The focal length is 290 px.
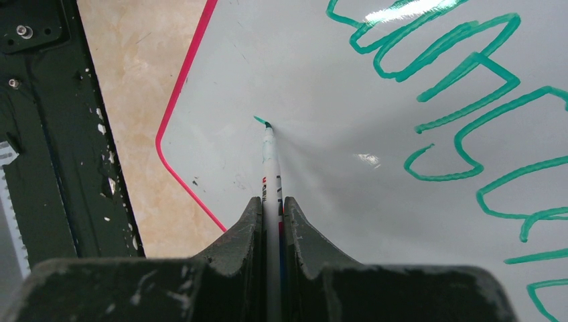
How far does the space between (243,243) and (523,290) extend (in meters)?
0.148

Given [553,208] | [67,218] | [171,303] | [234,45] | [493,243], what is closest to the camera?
[171,303]

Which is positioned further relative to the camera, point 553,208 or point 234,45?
point 234,45

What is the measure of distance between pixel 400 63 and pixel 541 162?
6.7 cm

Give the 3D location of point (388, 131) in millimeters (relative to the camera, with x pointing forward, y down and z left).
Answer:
(140, -15, -50)

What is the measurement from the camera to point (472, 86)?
11.3 centimetres

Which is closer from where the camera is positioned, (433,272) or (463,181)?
(433,272)

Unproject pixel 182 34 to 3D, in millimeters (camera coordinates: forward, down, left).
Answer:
(299, -133, 106)

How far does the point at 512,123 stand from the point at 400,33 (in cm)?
5.6

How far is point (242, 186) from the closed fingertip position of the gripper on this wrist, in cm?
8.2

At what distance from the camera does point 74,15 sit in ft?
0.990

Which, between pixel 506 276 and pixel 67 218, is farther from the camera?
pixel 67 218

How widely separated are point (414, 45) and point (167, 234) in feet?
0.934

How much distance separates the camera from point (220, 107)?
0.196 m

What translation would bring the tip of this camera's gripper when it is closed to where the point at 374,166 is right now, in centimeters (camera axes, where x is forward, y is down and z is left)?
(0.4, -1.9, -5.1)

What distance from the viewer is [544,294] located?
0.137 meters

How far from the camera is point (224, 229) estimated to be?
0.901ft

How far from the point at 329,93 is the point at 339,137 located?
0.081 feet

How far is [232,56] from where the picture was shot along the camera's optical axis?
169 millimetres

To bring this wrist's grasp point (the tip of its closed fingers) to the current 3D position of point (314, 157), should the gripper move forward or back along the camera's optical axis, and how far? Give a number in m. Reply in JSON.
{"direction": "forward", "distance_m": 0.025}

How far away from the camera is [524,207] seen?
12.3 centimetres

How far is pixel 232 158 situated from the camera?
21.6 centimetres

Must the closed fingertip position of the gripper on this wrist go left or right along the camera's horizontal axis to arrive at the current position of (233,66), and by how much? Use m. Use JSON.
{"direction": "left", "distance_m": 0.026}

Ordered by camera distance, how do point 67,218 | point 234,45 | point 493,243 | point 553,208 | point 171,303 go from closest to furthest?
point 171,303
point 553,208
point 493,243
point 234,45
point 67,218

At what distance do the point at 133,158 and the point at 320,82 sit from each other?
23.9 centimetres

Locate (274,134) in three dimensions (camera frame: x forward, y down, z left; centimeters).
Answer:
(18.3, -1.8, 0.6)

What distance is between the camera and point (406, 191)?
0.150 metres
